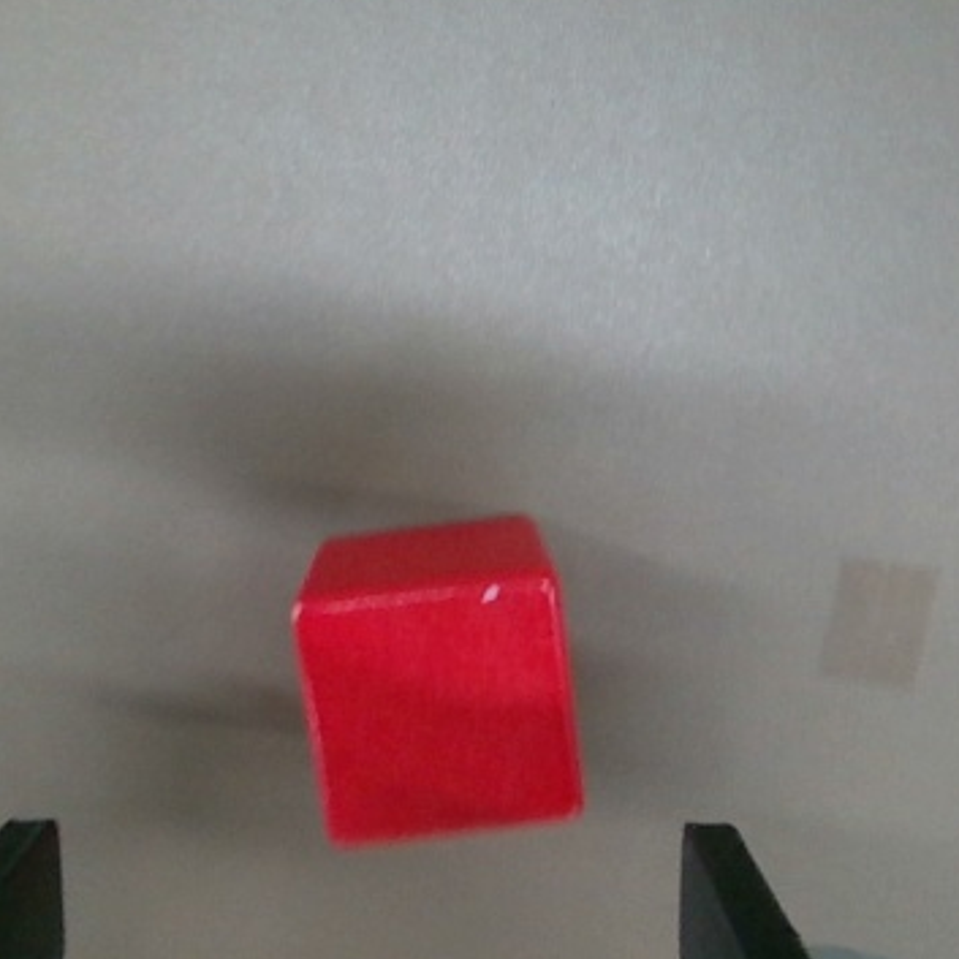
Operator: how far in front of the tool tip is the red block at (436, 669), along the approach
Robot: 0.035m
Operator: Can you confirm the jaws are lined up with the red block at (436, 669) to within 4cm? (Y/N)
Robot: Y
